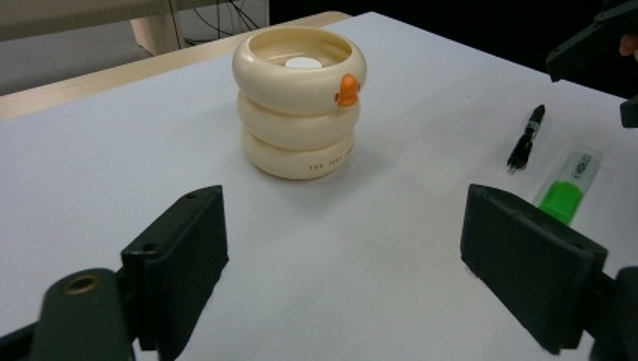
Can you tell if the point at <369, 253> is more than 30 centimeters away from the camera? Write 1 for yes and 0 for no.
0

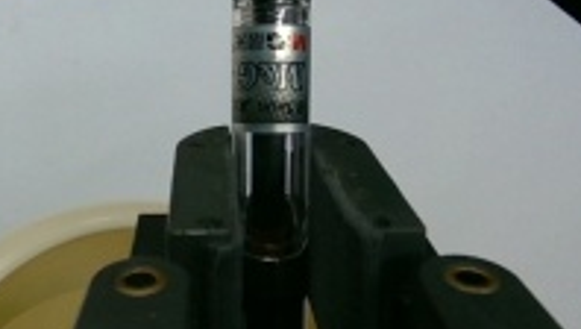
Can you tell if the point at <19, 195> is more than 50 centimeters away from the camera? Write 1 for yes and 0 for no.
0

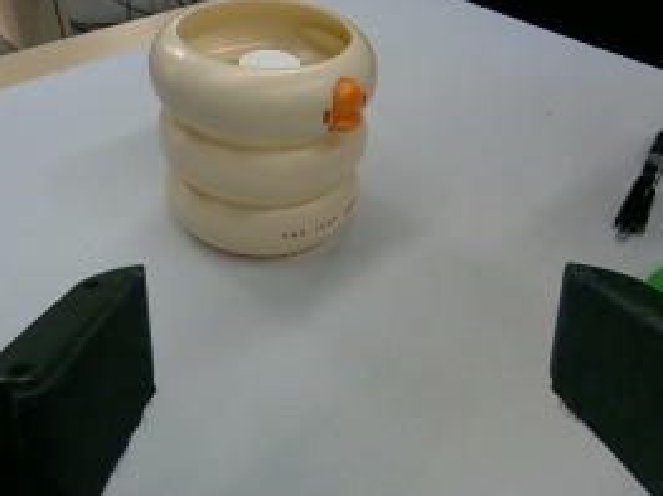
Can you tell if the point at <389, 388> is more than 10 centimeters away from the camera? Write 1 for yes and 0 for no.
1

